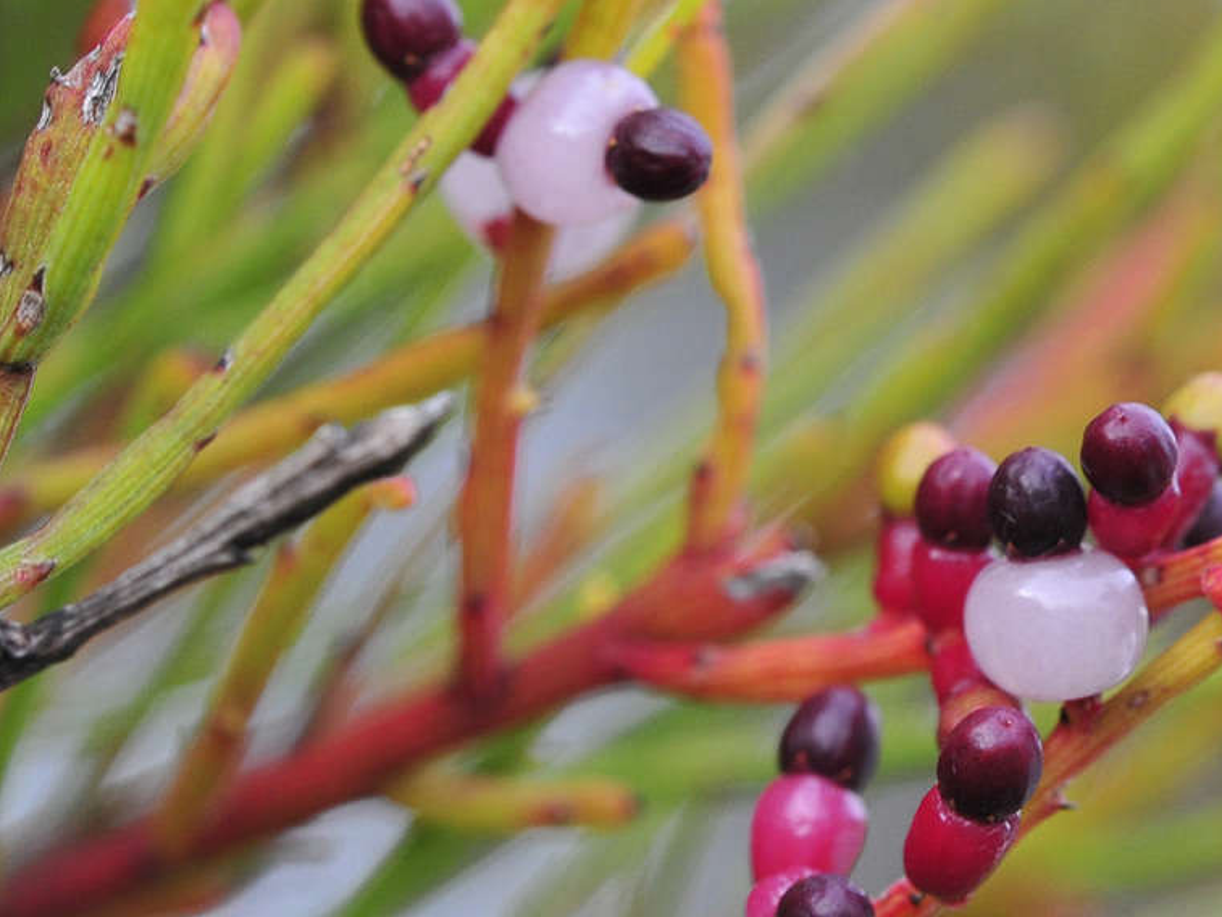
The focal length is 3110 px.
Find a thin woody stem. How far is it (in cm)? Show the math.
Position in the image: (727, 286)
Endpoints: (715, 0), (732, 538)
Span in the image = sqrt((732 - 715)^2 + (538 - 0)^2) = 538 px
Real span: about 1.6 cm
Depth = focal length * real span / span in the image = 3110 * 1.6 / 538 = 9.2 cm
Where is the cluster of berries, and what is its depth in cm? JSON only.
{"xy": [1048, 527], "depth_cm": 7.5}
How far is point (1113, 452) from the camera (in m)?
0.073
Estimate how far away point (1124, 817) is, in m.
0.128
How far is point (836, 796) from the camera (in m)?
0.081
